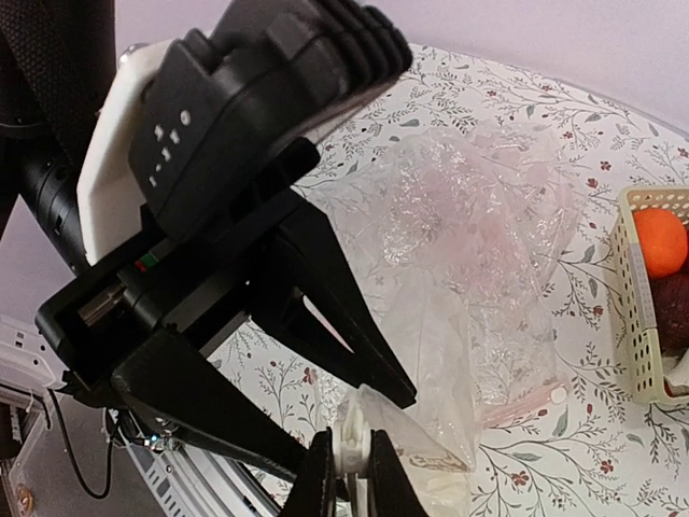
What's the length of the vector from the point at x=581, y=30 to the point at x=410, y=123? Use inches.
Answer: about 12.4 inches
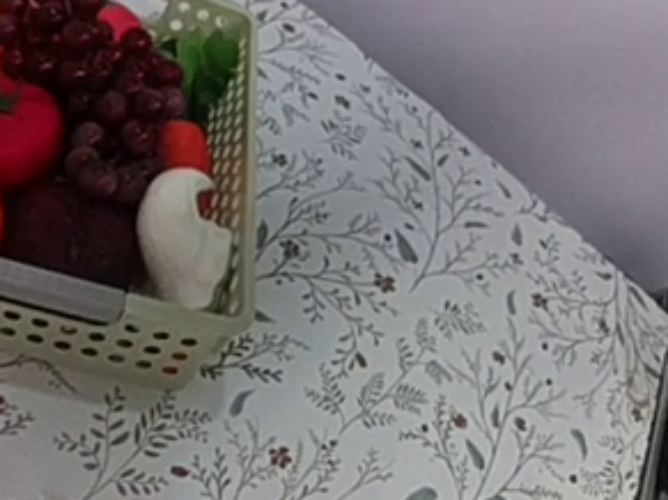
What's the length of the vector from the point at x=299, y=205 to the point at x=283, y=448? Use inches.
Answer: about 8.1 inches
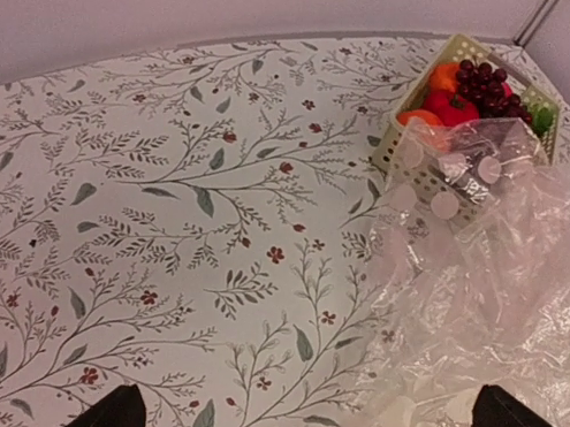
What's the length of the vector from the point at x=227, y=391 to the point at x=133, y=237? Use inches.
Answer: about 6.7 inches
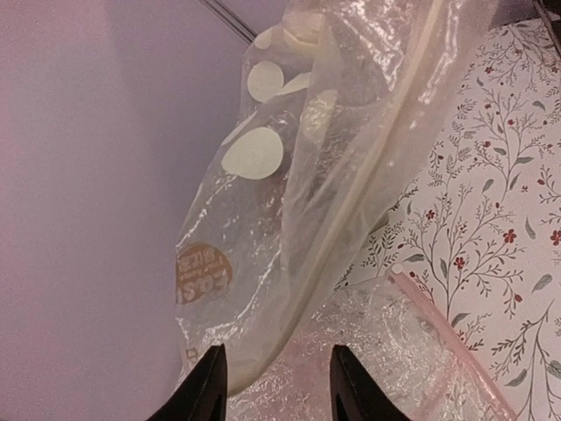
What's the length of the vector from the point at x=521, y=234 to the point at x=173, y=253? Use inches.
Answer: about 25.8 inches
